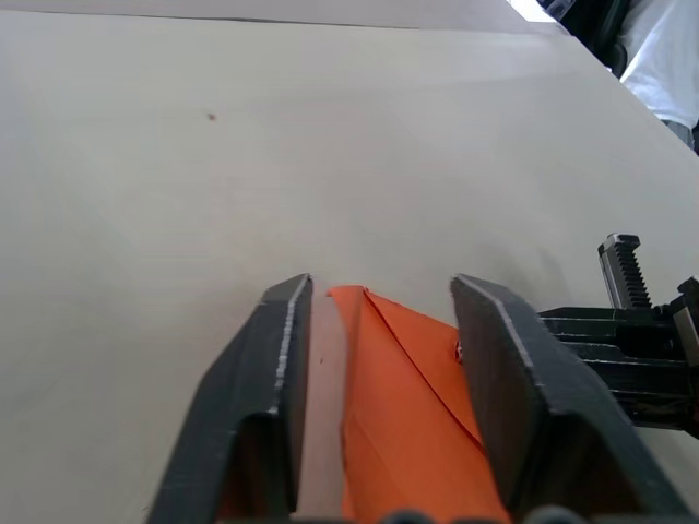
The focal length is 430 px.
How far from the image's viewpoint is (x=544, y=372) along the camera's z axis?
0.063 metres

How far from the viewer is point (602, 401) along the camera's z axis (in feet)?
0.201

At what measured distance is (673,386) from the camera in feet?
0.457

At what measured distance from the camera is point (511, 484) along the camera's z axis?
0.068 m

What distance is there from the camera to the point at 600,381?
0.207 ft

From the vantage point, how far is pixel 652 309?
0.517 ft

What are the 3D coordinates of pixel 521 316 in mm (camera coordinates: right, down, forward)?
(29, 9, 73)

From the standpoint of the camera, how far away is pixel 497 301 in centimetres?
7.7

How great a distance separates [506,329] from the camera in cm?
7.1

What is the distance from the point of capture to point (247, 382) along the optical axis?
0.064 metres

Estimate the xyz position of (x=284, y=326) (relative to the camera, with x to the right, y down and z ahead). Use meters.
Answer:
(-0.011, 0.011, 0.073)
